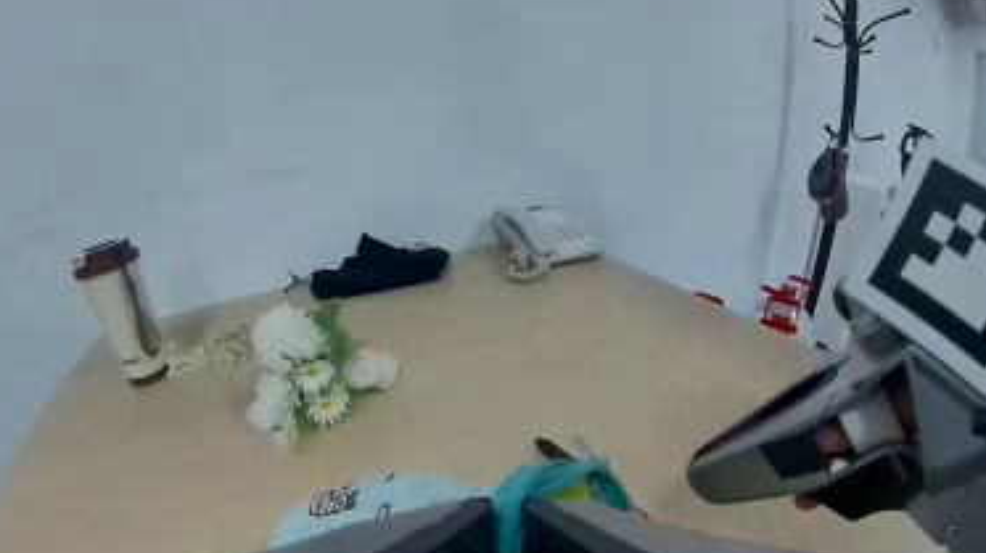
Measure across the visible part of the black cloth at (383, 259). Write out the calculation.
Actual span ≈ 25.4 cm
Edge pixels: (313, 273), (443, 249)
Span in pixels = √((443 − 313)² + (273 − 249)²) = 132 px
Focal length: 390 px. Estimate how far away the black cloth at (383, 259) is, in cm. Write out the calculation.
Depth = focal length × actual span / span in pixels = 390 × 25.4 / 132 = 75.0 cm
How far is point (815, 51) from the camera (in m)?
1.250
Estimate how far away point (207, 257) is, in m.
0.625
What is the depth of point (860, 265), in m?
0.113
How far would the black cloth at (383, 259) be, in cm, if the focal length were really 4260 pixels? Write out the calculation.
Depth = focal length × actual span / span in pixels = 4260 × 25.4 / 132 = 819.7 cm
